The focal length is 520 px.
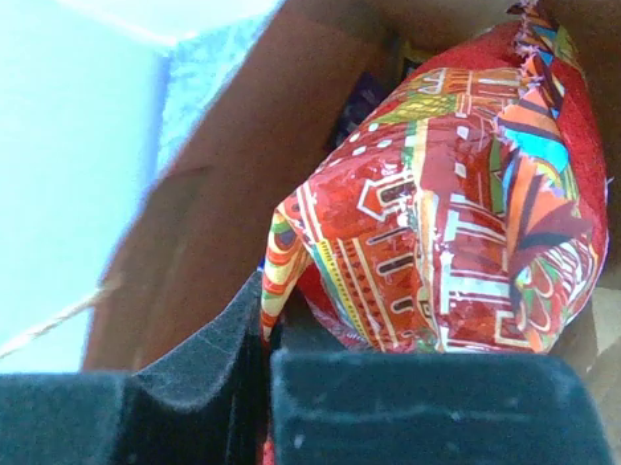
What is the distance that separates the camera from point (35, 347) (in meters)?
0.590

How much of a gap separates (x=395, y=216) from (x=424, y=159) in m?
0.014

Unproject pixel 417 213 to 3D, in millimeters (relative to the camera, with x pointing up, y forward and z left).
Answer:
(4, 104, -21)

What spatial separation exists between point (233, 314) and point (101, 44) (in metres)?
0.628

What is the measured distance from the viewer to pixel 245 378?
8.2 cm

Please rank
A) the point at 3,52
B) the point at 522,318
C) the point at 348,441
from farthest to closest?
the point at 3,52 > the point at 522,318 > the point at 348,441

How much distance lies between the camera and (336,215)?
10.8cm

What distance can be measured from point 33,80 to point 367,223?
595mm

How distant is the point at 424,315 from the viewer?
0.104m

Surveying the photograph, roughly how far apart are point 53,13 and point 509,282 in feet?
2.114

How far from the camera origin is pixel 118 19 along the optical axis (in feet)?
2.073

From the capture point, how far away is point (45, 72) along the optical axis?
58.2cm

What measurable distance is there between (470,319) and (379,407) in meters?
0.074

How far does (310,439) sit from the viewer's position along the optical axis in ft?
0.103

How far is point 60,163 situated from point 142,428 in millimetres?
639

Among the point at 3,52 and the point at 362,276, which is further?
the point at 3,52

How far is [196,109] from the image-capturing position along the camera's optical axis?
62.4cm

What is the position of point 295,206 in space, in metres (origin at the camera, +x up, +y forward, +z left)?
(0.006, 0.111, 0.003)

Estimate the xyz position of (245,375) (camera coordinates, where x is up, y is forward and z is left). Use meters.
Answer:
(-0.023, 0.082, 0.010)

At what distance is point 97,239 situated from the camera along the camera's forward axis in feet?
2.104

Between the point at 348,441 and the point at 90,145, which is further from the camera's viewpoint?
the point at 90,145

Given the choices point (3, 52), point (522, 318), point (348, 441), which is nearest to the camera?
point (348, 441)

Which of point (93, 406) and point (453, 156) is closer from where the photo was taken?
point (93, 406)
